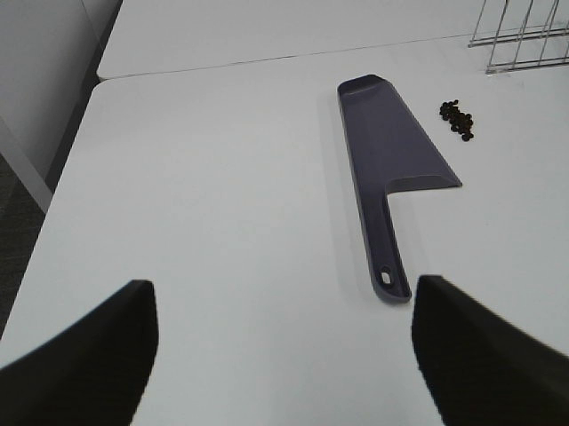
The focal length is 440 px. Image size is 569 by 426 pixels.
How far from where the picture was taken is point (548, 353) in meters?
0.080

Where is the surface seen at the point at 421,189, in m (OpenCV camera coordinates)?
(0.147, -0.004, 0.466)

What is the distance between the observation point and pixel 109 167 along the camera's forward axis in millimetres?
526

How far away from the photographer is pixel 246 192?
0.482m

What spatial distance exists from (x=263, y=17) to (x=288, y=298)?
516 mm

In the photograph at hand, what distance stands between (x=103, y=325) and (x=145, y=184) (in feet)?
1.412

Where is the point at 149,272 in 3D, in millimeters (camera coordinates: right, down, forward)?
(-128, 76, 425)

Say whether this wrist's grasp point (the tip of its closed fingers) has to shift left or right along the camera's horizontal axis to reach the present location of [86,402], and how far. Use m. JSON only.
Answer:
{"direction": "left", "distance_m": 0.035}

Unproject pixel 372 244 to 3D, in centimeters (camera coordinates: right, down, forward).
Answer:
(8.5, 4.9, 42.0)

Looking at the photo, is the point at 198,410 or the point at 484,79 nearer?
the point at 198,410

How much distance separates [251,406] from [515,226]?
294mm

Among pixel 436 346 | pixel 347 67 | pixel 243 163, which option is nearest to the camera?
pixel 436 346

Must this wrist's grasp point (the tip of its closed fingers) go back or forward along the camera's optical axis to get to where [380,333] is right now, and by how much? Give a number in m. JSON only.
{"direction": "forward", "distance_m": 0.246}

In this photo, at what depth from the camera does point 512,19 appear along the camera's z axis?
669 millimetres

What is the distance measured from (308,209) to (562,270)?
0.772 feet

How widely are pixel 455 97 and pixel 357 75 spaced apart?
0.131 m

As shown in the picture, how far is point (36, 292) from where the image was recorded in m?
0.421

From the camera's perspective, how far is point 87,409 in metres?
0.081

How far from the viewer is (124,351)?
9.8 cm

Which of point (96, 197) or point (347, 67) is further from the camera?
point (347, 67)

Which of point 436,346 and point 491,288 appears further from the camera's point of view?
point 491,288

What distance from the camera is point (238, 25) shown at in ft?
2.367

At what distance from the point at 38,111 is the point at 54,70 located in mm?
82

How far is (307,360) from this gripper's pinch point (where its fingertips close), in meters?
0.259

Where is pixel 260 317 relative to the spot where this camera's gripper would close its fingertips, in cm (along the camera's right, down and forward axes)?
(-1.9, 7.7, 26.4)

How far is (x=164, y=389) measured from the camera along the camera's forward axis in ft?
1.153

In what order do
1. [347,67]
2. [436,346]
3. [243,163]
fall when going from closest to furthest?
[436,346] < [243,163] < [347,67]
